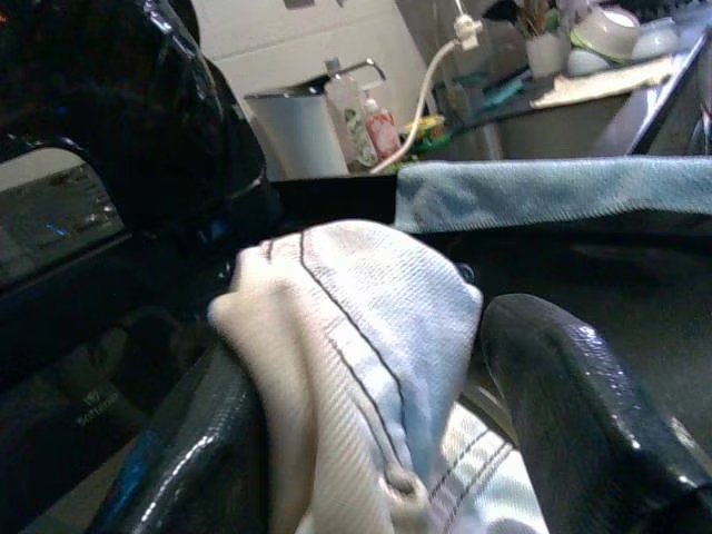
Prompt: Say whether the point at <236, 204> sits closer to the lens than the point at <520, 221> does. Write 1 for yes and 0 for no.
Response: 0

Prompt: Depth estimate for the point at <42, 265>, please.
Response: In this image, the depth of the point at <42, 265> is roughly 27.6 cm.

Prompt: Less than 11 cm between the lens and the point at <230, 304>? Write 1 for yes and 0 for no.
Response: 1

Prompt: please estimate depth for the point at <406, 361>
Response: In camera coordinates, the point at <406, 361> has a depth of 8.3 cm.

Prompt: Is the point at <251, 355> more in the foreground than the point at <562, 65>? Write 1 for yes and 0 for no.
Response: 1

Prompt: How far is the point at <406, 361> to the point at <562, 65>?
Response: The real-world distance between the point at <406, 361> and the point at <562, 65> is approximately 125.2 cm.

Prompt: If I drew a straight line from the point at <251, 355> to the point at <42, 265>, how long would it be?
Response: The distance separating the point at <251, 355> and the point at <42, 265> is roughly 27.6 cm.

